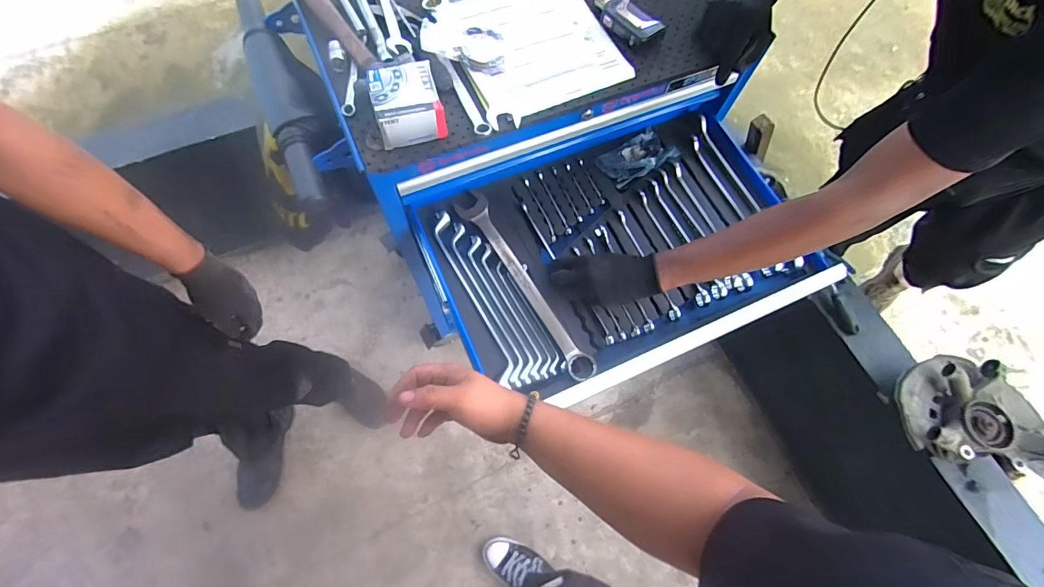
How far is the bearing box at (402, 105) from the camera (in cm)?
59.3
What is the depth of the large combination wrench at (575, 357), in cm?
70.1
